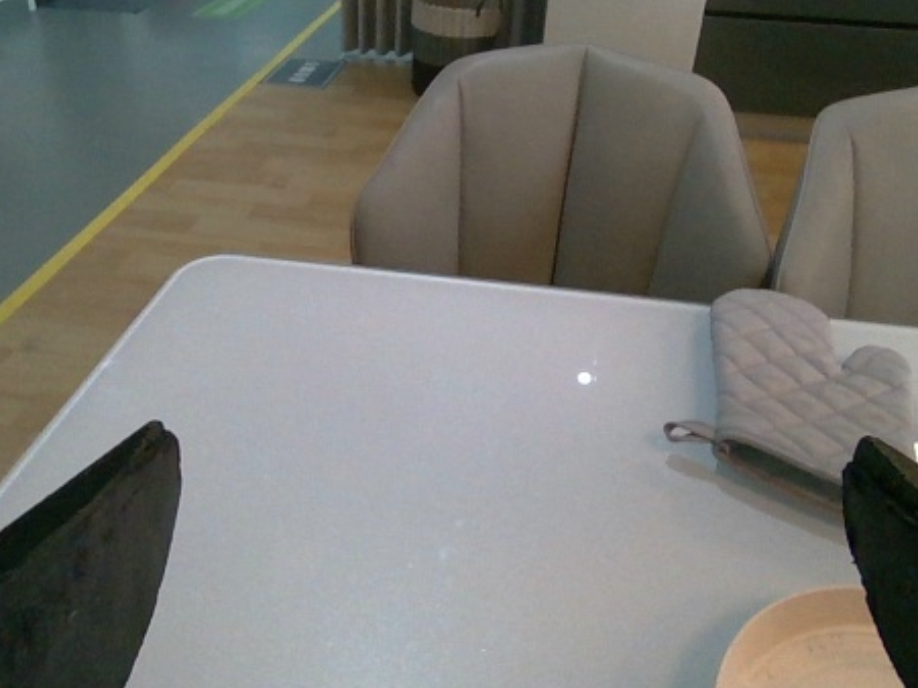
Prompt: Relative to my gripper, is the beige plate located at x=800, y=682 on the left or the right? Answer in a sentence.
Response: To bring the tool in line with the beige plate located at x=800, y=682, nudge it right.

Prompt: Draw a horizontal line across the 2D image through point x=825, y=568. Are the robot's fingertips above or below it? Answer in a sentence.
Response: The robot's fingertips appear above point x=825, y=568 in the 2D image.

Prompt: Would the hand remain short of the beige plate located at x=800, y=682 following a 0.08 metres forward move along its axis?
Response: Yep

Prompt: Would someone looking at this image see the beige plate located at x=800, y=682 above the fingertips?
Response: Nope.

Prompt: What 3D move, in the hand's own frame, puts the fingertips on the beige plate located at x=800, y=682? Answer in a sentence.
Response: It's 0.196 metres to the right, 0.345 metres down and 0.199 metres forward in the gripper's frame.

